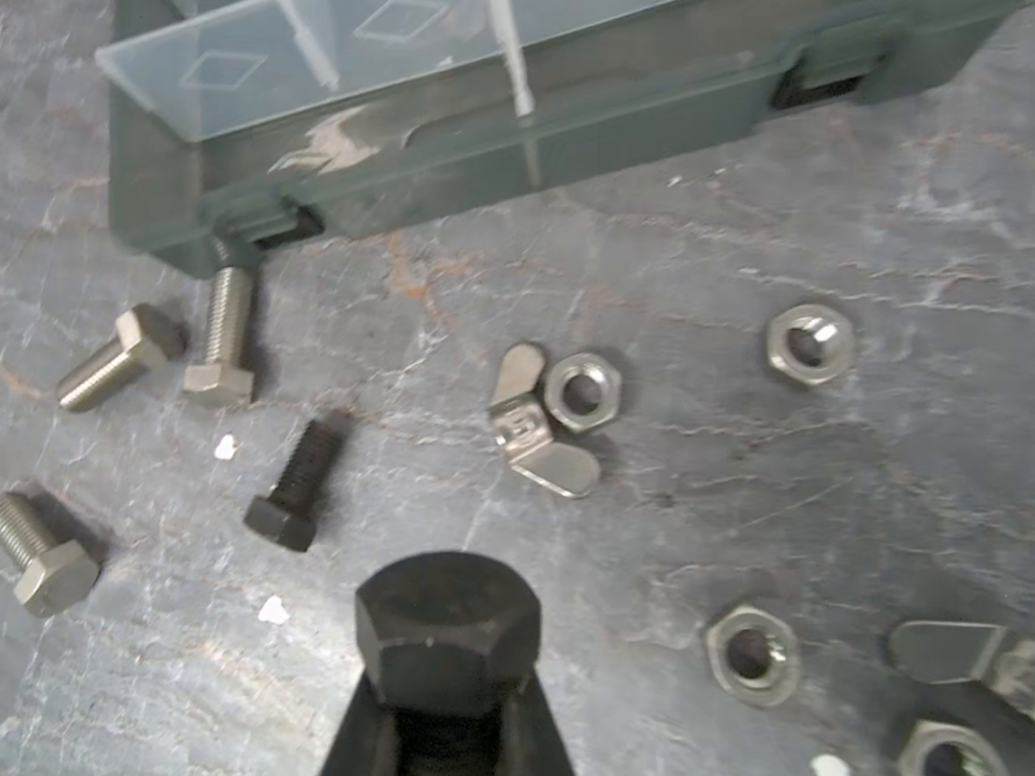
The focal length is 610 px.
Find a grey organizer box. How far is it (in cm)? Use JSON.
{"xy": [548, 123], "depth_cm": 18.8}
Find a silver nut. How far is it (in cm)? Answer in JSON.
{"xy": [956, 775], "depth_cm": 16.5}
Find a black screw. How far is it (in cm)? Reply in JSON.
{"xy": [278, 516], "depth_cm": 20.2}
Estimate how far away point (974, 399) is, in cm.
18.8
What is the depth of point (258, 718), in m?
0.212
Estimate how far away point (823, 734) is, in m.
0.176
